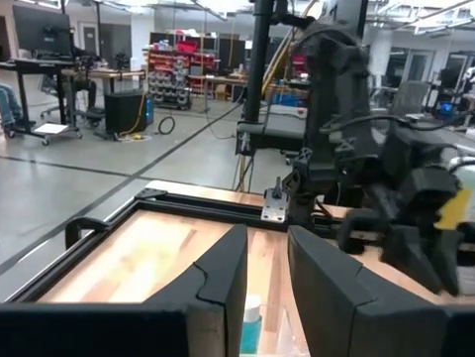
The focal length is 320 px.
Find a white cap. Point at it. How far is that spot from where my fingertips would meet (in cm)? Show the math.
Where the fingertips would meet: at (268, 237), depth ≈ 11.0 cm
White cap: at (253, 300), depth ≈ 35.1 cm
Ahead = object depth - fingertip depth = 35.1 - 11.0 = 24.1 cm
Right of the fingertips ≈ 0.7 cm
Down from the fingertips ≈ 11.2 cm
Distance = √(ahead² + right² + down²) = √(24.1² + 0.7² + 11.2²) = 26.6 cm
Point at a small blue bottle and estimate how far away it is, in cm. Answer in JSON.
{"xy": [251, 323], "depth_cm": 33.9}
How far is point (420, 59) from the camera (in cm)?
448.2
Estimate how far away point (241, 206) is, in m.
0.751
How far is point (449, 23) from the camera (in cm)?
428.6
